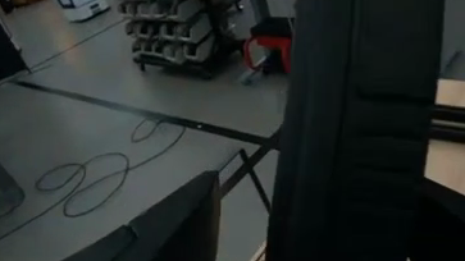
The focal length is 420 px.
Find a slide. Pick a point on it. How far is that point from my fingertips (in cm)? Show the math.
Where the fingertips would meet: at (311, 195), depth ≈ 11.0 cm
Slide: at (360, 81), depth ≈ 7.5 cm
Forward = object depth - fingertip depth = 7.5 - 11.0 = -3.5 cm
Right of the fingertips ≈ 0.6 cm
Down from the fingertips ≈ -2.7 cm
Distance = sqrt(forward^2 + right^2 + down^2) = sqrt((-3.5)^2 + 0.6^2 + (-2.7)^2) = 4.5 cm
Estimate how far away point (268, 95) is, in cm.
290.9
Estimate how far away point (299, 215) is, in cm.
7.9
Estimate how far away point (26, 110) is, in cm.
367.1
